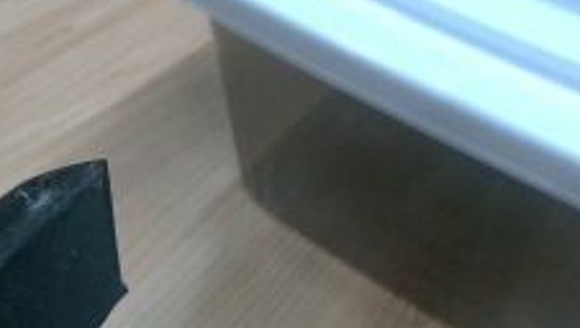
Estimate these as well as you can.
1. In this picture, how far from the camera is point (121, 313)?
24.1 centimeters.
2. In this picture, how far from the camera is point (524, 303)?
24.5 centimeters.
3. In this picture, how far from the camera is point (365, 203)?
28.2 centimeters.
